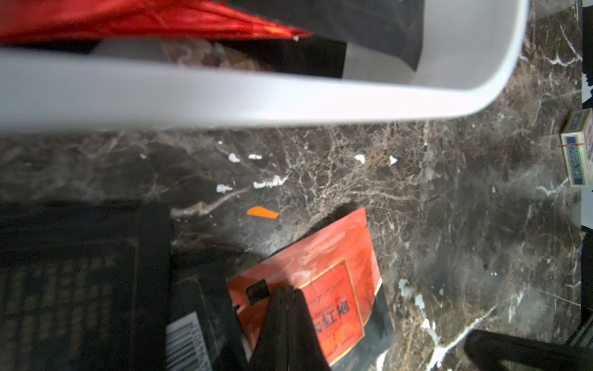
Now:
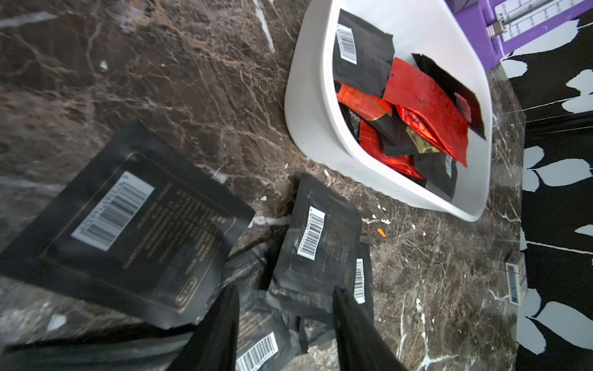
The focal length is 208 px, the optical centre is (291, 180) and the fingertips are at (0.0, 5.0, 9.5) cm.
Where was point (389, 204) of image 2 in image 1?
[272, 138]
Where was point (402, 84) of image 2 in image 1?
out of view
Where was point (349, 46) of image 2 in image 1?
out of view
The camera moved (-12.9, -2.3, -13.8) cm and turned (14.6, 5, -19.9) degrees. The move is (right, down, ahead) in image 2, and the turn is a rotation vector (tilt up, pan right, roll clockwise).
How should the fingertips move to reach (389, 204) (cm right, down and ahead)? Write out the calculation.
Match in image 1: (272, 138)
Lens distortion: small
Without the rotation = (272, 138) rotated by (-14.6, -5, 19.9) degrees = (261, 183)
Parallax in x = 261 - 389 = -128 px
Pixels from centre = 261 - 291 = -30 px
Depth = (focal length * move right - pixels from centre * move ahead) / parallax = (208 * (-12.9) - (-30) * (-13.8)) / (-128) = (-2683.2 - 414) / (-128) = -3097.2 / (-128) = 24.2 cm
Right of the camera ≈ 11.4 cm
Down from the camera ≈ 2.6 cm
Offset = (right, down, depth) - fingertips = (11.4, 2.6, 24.2) - (0.0, 5.0, 9.5) = (11.4, -2.4, 14.7) cm
Would closing now pinch that exact spot? no
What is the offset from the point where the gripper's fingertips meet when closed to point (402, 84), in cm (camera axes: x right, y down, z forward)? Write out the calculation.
Match in image 1: out of view, so can't triangulate
Depth ≈ 18.3 cm
Right of the camera ≈ 9.9 cm
Down from the camera ≈ -7.9 cm
Offset = (right, down, depth) - fingertips = (9.9, -7.9, 18.3) - (0.0, 5.0, 9.5) = (9.9, -12.9, 8.8) cm
Would closing now pinch that exact spot? no
